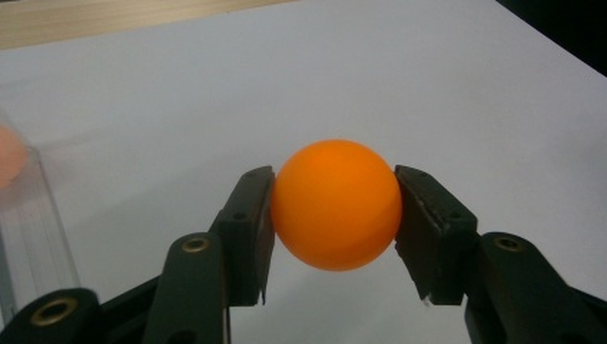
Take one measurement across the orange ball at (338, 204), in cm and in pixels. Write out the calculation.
True size ~ 3.4 cm
Edges: (271, 204), (401, 204)
Size in pixels = 401 - 271 = 130 px
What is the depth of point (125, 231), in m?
0.179
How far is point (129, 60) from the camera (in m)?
0.251
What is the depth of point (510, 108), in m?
0.323
